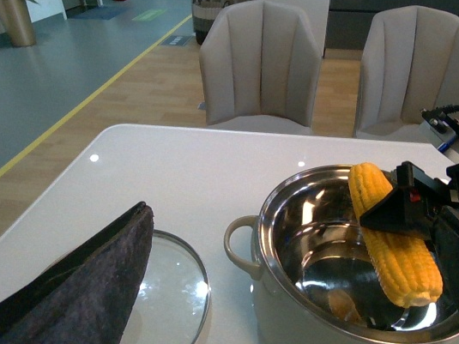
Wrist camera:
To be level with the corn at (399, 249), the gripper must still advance 12.1 centimeters.
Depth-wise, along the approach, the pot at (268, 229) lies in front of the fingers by 20.1 centimeters.
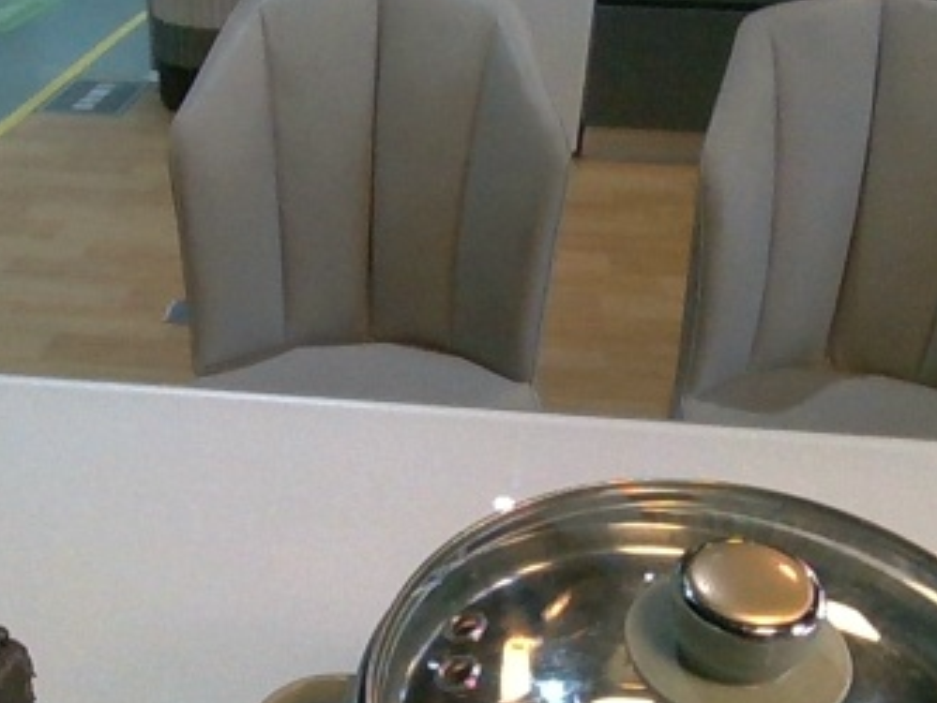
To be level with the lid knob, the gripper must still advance 18.0 centimeters.
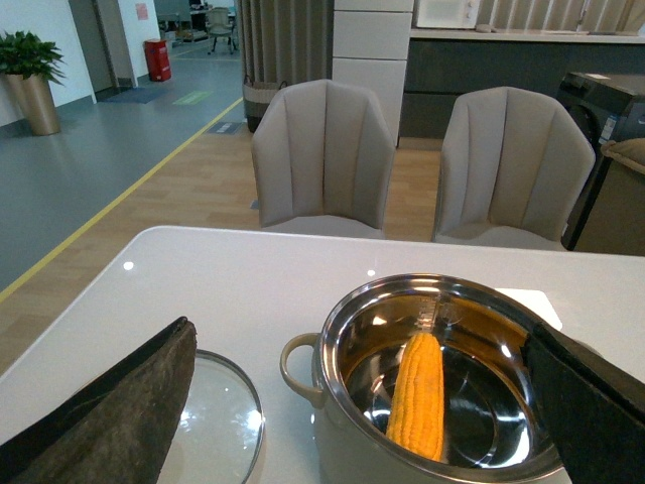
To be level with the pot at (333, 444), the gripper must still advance 13.8 centimeters.
